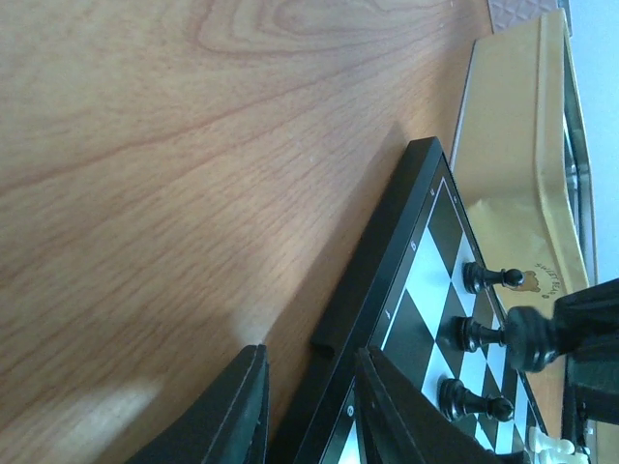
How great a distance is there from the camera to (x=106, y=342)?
0.234 ft

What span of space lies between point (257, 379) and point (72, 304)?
1.54 inches

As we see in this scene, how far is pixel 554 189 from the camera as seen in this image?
0.611 feet

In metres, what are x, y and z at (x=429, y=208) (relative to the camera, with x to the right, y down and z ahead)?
(0.050, -0.010, 0.154)

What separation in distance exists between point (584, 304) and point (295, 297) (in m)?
0.083

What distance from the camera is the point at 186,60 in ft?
0.295

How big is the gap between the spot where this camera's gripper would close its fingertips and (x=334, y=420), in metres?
0.014

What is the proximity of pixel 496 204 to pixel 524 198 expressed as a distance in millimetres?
14

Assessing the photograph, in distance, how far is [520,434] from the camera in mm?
236

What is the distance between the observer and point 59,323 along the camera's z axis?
2.58 inches

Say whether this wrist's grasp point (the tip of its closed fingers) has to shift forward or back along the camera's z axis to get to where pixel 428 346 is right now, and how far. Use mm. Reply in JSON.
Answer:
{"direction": "forward", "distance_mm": 46}

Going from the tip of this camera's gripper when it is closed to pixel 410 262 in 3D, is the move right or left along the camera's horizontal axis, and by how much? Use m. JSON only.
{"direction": "right", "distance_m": 0.036}

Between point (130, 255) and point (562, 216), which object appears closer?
point (130, 255)

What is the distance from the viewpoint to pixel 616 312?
0.340ft

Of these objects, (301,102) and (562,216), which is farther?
(562,216)

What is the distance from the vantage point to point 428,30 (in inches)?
8.58

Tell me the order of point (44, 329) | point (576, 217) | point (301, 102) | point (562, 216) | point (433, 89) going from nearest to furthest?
point (44, 329) → point (301, 102) → point (562, 216) → point (433, 89) → point (576, 217)

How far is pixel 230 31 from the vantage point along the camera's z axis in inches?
4.00

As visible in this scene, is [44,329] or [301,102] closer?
[44,329]

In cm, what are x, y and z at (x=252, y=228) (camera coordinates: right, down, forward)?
(-1.4, -0.1, 10.2)

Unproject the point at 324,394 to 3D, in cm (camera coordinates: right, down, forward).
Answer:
(0.5, 4.2, 9.8)

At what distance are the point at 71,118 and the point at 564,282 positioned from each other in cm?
26.9

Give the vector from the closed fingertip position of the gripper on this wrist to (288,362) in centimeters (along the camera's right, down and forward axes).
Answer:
(-0.6, 0.2, 1.3)

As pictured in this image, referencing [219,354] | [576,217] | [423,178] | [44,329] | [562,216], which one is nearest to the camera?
[44,329]

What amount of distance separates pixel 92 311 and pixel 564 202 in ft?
0.682

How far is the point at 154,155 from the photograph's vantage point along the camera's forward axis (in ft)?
0.269
